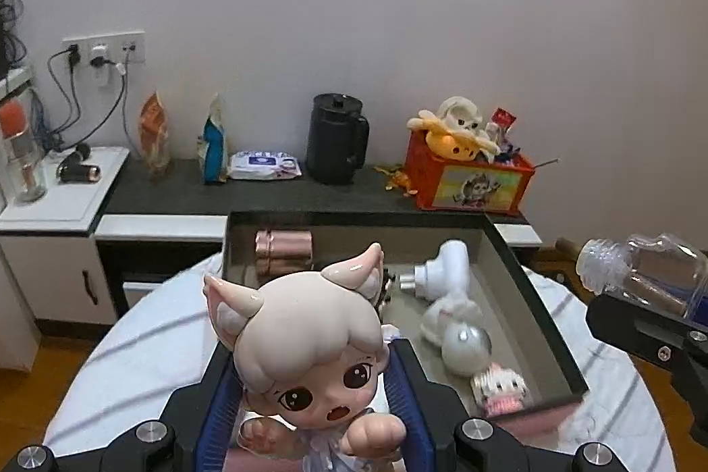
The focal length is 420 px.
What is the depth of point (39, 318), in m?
1.061
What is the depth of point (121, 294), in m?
1.042
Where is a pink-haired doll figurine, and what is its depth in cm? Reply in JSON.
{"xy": [312, 367], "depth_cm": 9.4}
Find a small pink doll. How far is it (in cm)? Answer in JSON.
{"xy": [501, 387], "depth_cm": 29.3}
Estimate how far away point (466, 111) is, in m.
0.948
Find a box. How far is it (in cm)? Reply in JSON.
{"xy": [542, 312], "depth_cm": 32.9}
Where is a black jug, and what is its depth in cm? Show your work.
Location: (335, 137)
Edge pixels: (332, 185), (343, 94)
Size in the image = √((343 - 332)² + (185 - 94)²) = 92 px
Actual size ≈ 24.8 cm
Distance from the camera = focal length × actual size / size in the image = 420 × 24.8 / 92 = 113.2 cm
